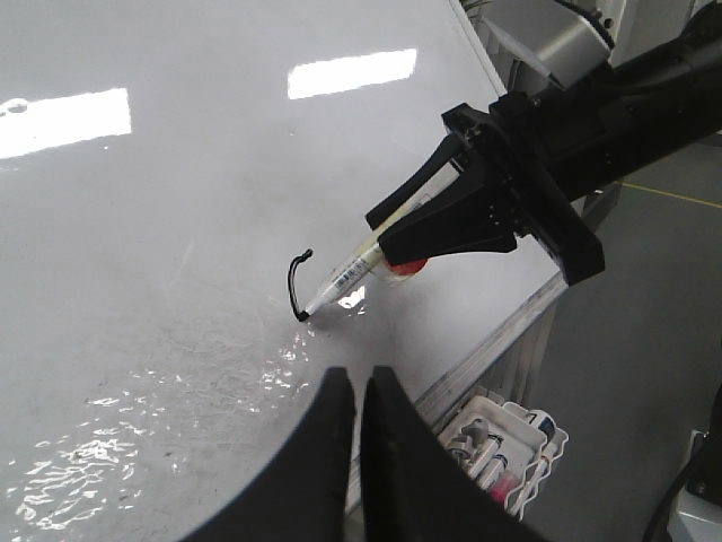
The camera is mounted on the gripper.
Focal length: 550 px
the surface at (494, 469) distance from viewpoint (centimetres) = 54.8
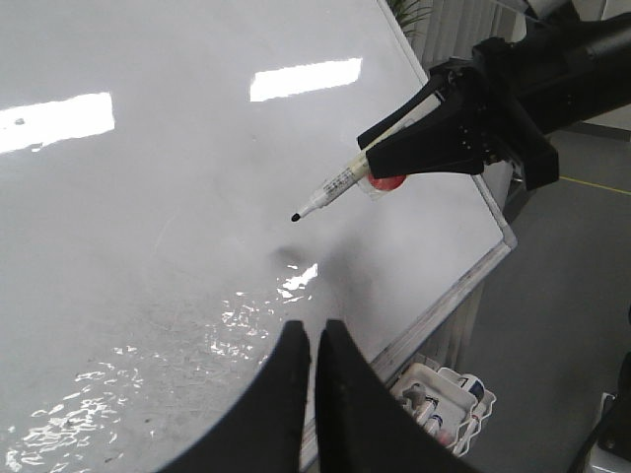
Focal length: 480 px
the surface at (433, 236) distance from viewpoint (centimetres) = 53.4
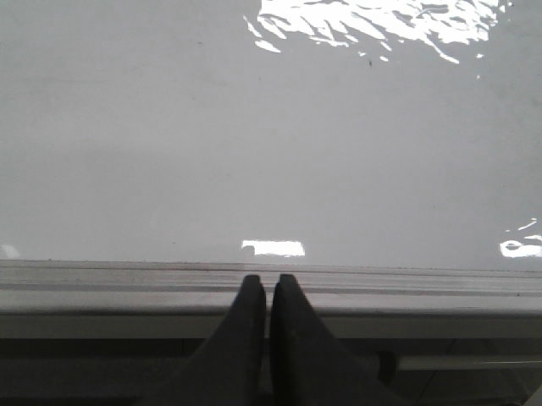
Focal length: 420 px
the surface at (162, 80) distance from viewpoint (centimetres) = 18.2
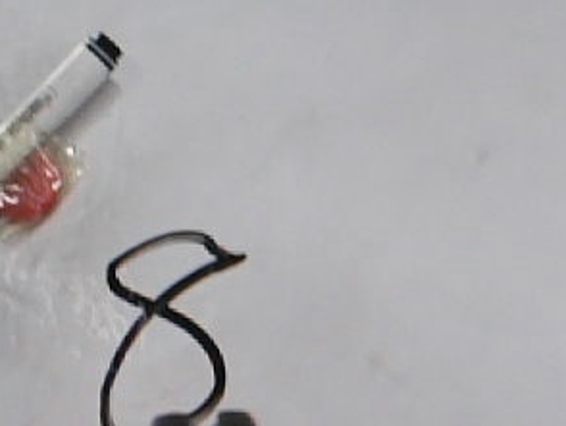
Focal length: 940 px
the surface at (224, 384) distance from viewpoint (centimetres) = 30.9
